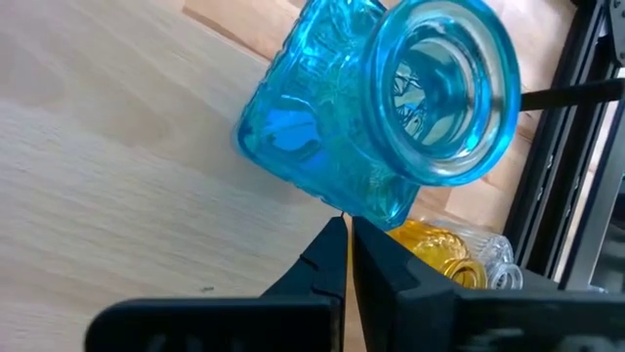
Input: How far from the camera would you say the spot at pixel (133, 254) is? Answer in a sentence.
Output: The z-distance from the camera to the spot at pixel (133, 254) is 6.5 in.
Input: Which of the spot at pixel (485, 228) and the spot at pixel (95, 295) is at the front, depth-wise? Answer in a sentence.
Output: In this photo, of the spot at pixel (485, 228) and the spot at pixel (95, 295), the one closer to the camera is the spot at pixel (95, 295).
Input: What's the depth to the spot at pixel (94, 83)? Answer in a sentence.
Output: The spot at pixel (94, 83) has a depth from the camera of 6.1 in.
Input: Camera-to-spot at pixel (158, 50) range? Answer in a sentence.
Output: From the lens, the spot at pixel (158, 50) is about 6.5 in away.
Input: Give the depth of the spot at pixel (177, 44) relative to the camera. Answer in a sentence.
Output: The spot at pixel (177, 44) has a depth from the camera of 6.6 in.
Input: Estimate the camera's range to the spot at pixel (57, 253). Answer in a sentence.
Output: In this image, the depth of the spot at pixel (57, 253) is roughly 6.0 in.
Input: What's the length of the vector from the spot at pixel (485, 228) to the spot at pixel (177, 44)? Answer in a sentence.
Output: The direct distance between the spot at pixel (485, 228) and the spot at pixel (177, 44) works out to 12.5 in.
